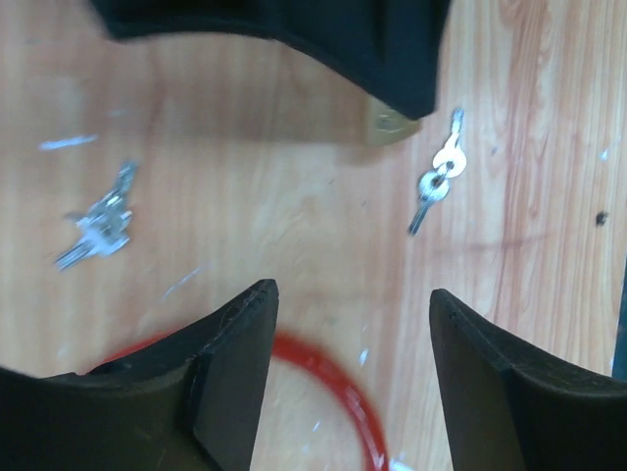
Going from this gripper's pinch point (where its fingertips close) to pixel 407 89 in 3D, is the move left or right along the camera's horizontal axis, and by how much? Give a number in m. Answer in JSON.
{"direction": "right", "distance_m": 0.021}

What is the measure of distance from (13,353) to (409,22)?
0.252m

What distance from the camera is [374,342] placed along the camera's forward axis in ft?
0.731

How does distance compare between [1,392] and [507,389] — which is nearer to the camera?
[1,392]

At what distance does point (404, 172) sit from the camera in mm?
214

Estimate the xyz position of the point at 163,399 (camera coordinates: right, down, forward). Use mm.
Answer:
(-22, 24, 64)

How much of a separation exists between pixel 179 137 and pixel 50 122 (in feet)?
0.214

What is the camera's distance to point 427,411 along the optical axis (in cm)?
22.4

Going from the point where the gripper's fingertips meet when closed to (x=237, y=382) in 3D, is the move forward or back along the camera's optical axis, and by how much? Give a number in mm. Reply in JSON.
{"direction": "back", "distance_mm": 45}

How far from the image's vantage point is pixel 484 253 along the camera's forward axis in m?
0.214

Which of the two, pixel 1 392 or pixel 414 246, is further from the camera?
pixel 414 246

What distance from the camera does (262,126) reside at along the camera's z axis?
21.7cm

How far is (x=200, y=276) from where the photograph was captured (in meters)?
0.226

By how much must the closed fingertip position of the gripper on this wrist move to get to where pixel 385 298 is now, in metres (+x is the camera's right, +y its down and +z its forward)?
(0.024, 0.013, 0.072)

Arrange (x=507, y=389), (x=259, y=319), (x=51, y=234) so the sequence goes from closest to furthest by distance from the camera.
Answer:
(x=507, y=389)
(x=259, y=319)
(x=51, y=234)

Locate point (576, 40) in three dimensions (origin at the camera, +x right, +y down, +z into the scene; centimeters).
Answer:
(13.3, -9.9, 20.1)

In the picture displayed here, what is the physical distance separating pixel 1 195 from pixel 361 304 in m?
0.192

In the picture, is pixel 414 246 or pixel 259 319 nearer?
pixel 259 319

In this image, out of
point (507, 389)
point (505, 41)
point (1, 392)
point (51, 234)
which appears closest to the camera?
point (1, 392)

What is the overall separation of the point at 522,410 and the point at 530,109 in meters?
0.188

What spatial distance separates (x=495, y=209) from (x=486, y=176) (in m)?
0.018

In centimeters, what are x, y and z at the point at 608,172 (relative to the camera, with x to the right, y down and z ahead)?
(15.4, -3.3, 20.6)

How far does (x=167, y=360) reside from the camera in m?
0.081

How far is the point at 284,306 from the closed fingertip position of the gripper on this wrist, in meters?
0.083

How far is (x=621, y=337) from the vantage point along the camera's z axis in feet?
0.729

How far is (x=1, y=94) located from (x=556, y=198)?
28.7 cm

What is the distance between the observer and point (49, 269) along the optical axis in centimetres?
23.2
